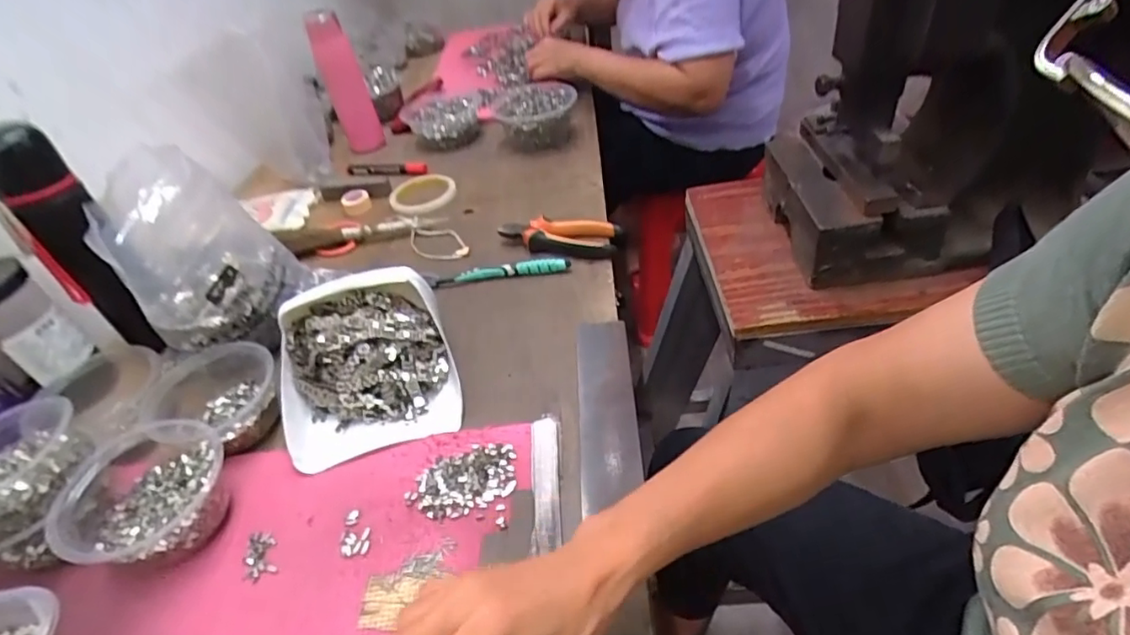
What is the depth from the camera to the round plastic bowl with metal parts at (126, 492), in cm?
45.7
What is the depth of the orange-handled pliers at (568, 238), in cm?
71.2
